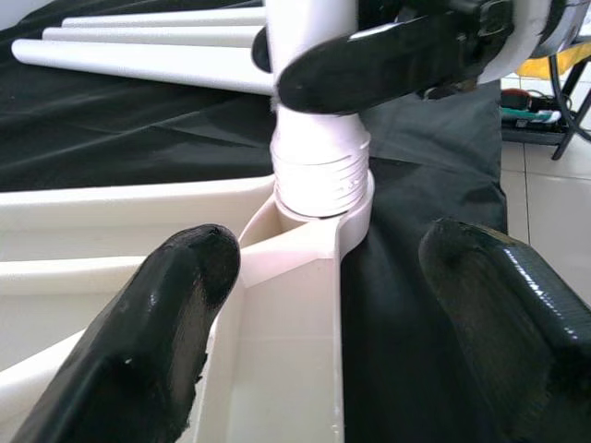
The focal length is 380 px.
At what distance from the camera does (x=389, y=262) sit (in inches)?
10.02

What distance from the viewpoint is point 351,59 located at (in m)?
0.126

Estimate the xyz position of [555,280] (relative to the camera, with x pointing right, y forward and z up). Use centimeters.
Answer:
(4.5, 6.5, -1.0)

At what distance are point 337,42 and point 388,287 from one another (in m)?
0.161

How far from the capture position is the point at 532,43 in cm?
14.9

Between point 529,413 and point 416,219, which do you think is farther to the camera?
point 416,219

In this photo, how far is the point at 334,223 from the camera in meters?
0.214

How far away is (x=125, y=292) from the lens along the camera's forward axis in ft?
0.215

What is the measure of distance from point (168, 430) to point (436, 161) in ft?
0.969

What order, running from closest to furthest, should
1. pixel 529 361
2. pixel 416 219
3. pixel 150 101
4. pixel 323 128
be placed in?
pixel 529 361 → pixel 323 128 → pixel 416 219 → pixel 150 101

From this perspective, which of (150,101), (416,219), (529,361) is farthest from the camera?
(150,101)

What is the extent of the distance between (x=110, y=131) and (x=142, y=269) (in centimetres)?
42.1

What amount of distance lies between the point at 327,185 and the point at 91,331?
0.157m

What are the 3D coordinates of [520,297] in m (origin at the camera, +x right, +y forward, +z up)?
(0.038, 0.063, -0.013)

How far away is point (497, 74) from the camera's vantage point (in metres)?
0.163

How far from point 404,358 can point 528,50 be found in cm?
16.1

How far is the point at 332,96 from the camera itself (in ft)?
0.442

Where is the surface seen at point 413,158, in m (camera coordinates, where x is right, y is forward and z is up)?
(0.098, 0.318, 0.053)

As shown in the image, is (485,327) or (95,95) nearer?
(485,327)

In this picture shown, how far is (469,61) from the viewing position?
0.145 metres

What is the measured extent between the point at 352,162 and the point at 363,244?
0.275 ft

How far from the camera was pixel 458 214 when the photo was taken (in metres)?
0.272

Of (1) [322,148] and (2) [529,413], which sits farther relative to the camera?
(1) [322,148]
